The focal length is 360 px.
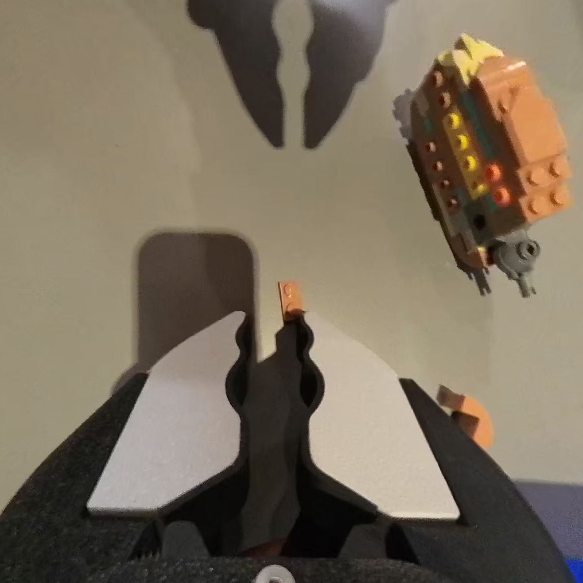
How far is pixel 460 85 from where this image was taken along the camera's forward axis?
0.439 feet

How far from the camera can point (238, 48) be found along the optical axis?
0.554 ft

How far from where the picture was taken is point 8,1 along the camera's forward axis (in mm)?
161

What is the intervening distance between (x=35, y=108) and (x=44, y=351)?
0.331 feet

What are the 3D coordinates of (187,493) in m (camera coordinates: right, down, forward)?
(-0.019, 0.038, 0.060)

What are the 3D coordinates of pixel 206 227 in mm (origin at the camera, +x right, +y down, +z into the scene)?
(-37, -25, 153)

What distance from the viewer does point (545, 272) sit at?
6.53 inches

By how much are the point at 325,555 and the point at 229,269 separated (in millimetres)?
124

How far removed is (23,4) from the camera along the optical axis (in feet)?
0.53

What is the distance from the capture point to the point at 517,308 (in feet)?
0.53

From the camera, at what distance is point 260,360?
14.5 centimetres

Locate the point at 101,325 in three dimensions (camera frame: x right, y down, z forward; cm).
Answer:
(-7.8, 1.5, 14.1)

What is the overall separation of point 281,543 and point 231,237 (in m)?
0.13

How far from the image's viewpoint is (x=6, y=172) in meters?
0.15

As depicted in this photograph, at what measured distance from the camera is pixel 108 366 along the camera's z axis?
5.44 inches
